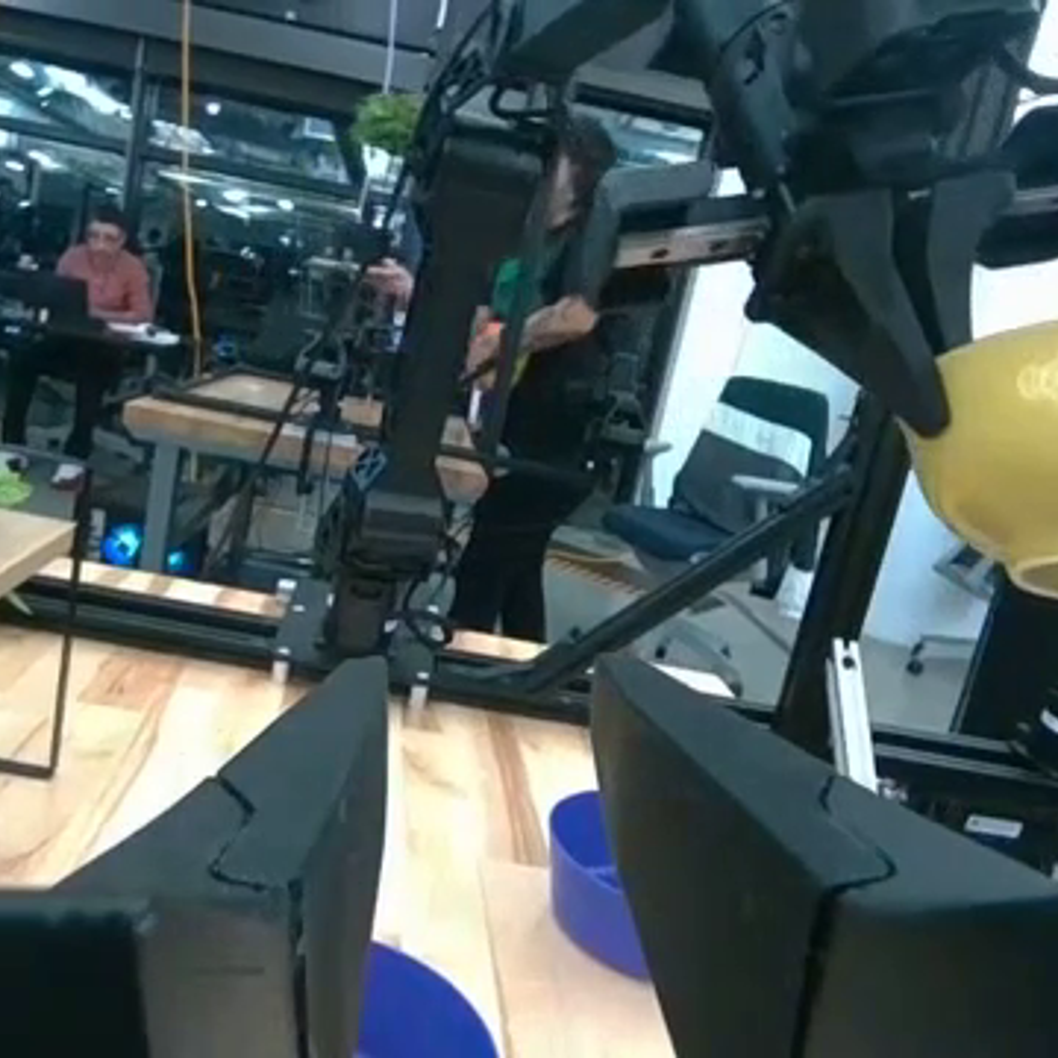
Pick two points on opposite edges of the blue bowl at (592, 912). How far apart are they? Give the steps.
Physical size ≈ 9.2 cm
Opposite edges: (561, 804), (607, 965)
Apparent size = sqrt((607 - 561)^2 + (965 - 804)^2) = 167 px
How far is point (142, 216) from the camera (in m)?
3.91
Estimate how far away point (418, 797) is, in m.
0.61
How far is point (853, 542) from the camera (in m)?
0.74
